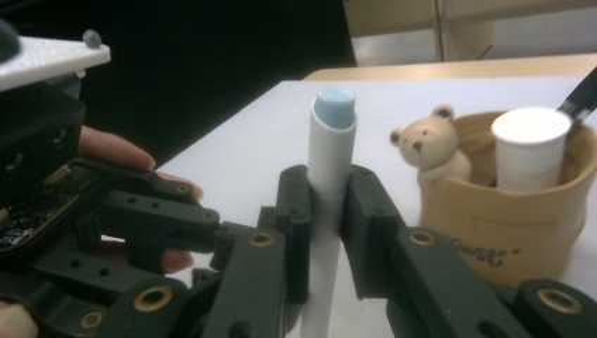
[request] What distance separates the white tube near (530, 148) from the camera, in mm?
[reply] 124 mm
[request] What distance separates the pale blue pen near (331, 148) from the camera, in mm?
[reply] 84 mm
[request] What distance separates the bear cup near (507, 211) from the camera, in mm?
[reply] 137 mm
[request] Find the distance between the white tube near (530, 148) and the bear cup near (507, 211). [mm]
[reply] 31 mm
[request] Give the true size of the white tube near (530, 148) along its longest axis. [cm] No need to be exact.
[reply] 4 cm
